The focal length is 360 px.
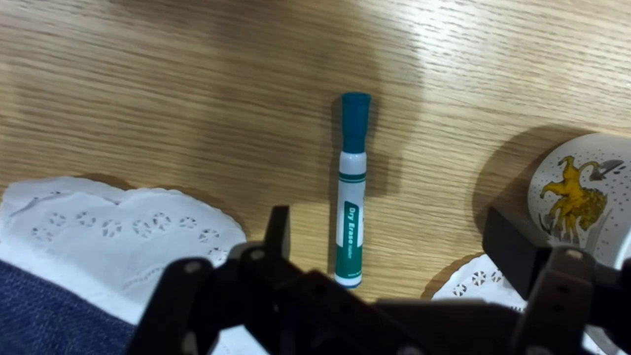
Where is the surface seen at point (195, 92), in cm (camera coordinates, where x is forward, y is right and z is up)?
(21.5, -7.3, 5.1)

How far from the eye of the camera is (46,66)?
0.206 metres

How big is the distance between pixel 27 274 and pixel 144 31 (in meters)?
0.185

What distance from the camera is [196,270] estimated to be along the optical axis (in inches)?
4.14

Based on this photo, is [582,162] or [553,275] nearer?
[553,275]

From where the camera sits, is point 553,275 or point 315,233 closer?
point 553,275

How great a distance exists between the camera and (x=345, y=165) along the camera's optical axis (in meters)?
0.221

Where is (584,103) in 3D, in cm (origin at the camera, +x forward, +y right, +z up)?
(22.7, 16.7, 4.7)

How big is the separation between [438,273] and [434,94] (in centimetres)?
13.2

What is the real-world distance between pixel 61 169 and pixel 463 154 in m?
0.256

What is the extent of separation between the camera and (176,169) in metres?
0.231

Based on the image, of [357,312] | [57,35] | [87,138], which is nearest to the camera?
[357,312]

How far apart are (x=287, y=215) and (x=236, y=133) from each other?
0.320 ft

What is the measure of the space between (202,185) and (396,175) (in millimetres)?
127

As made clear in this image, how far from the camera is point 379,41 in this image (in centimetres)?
20.9

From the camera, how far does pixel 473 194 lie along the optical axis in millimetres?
247

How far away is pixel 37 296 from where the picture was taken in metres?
0.250

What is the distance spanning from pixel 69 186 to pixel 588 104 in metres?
0.328

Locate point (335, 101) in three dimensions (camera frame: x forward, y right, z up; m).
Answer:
(0.220, 0.011, 0.047)

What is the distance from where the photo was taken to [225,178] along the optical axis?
0.771ft

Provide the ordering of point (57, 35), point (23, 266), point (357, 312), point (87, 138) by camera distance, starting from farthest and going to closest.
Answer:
point (23, 266) > point (87, 138) > point (57, 35) > point (357, 312)

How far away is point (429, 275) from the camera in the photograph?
0.882 ft

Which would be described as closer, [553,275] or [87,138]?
[553,275]
